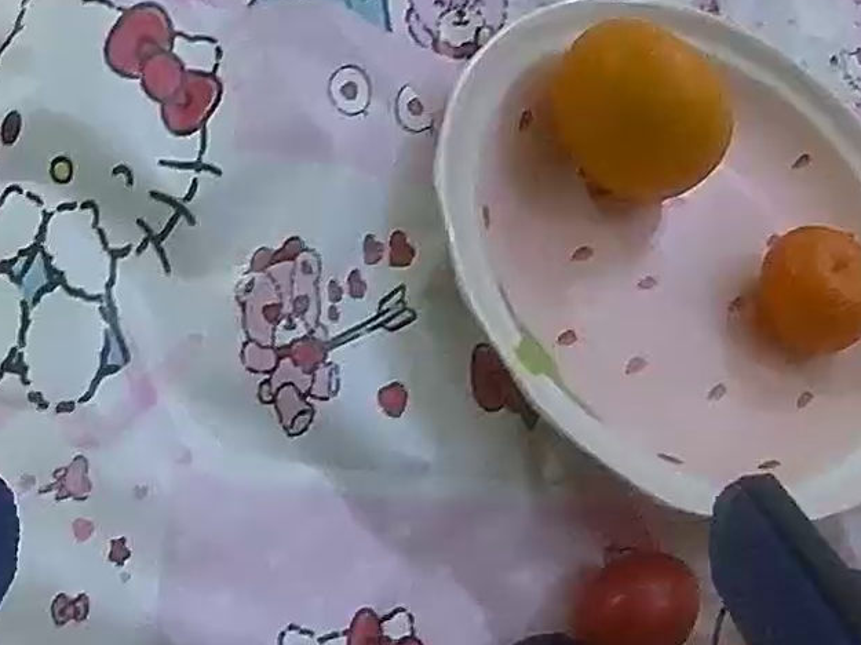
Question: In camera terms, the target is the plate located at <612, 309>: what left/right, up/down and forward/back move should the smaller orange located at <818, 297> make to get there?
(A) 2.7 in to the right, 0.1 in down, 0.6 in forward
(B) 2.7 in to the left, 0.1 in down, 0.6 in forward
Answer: (B) 2.7 in to the left, 0.1 in down, 0.6 in forward

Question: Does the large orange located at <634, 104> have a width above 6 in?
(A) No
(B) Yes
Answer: (A) No

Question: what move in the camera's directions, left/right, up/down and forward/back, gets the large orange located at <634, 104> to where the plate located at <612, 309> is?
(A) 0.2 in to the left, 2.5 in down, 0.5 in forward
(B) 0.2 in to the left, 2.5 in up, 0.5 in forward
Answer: (A) 0.2 in to the left, 2.5 in down, 0.5 in forward

